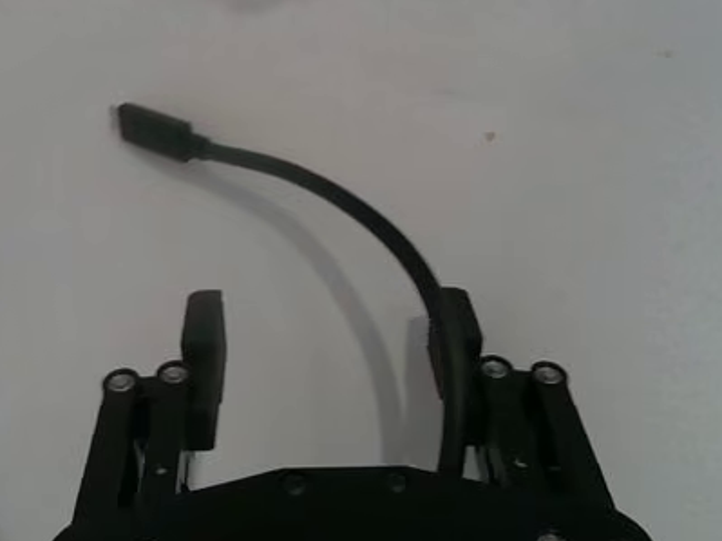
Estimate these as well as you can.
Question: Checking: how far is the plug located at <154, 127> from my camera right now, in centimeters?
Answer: 19.6 centimeters from the camera.

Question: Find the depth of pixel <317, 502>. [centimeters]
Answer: I'd say 11.2 centimeters.

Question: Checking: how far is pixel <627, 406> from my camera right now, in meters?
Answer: I'd estimate 0.168 meters.

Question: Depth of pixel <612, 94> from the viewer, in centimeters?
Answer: Roughly 20.3 centimeters.

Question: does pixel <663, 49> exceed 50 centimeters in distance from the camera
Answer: no

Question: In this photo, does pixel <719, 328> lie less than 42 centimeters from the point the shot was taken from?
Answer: yes

